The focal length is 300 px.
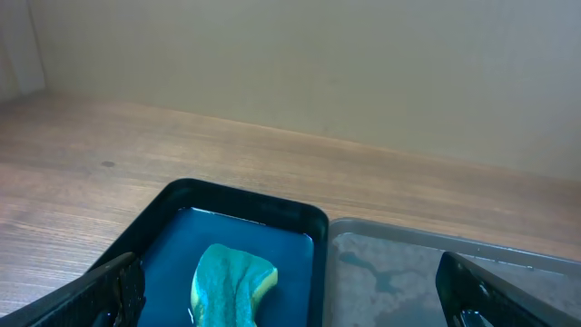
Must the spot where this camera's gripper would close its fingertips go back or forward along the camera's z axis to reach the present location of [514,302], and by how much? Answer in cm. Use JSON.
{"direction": "back", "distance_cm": 3.1}

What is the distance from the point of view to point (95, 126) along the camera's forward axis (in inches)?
20.00

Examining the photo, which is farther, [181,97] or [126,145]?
[181,97]

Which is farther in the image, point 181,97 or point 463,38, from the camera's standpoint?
point 181,97

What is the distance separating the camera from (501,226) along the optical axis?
1.454 feet

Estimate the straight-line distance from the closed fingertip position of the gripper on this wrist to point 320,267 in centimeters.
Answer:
22.1

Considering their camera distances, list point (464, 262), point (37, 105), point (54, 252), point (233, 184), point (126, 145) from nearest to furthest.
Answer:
1. point (464, 262)
2. point (54, 252)
3. point (233, 184)
4. point (126, 145)
5. point (37, 105)

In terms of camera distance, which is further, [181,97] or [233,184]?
[181,97]

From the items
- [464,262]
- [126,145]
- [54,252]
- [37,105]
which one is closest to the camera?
[464,262]

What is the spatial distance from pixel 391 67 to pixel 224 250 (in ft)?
1.474

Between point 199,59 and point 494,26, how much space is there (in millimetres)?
528

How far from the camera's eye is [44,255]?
0.276m

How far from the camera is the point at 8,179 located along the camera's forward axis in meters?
0.359

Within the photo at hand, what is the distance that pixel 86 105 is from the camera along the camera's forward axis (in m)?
0.571

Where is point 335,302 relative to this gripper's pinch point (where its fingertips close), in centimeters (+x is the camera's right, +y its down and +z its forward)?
(4.3, 9.9, 18.8)

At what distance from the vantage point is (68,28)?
21.32 inches

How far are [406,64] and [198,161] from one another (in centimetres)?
40.7

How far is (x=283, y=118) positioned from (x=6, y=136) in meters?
0.448

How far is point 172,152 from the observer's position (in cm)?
47.5

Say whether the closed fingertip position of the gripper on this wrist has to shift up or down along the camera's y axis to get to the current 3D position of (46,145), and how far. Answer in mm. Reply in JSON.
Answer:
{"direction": "up", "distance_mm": 62}

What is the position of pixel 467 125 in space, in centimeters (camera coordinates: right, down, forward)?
(35.5, -7.9, 59.3)

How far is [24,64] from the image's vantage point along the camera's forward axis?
550 mm

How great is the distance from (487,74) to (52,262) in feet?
2.277

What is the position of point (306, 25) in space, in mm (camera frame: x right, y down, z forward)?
(26, -244, 517)

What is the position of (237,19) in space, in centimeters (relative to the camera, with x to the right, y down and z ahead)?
(-9.6, -25.6, 51.8)

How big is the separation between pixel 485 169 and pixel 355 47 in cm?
37.6

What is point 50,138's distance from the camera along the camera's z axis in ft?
1.492
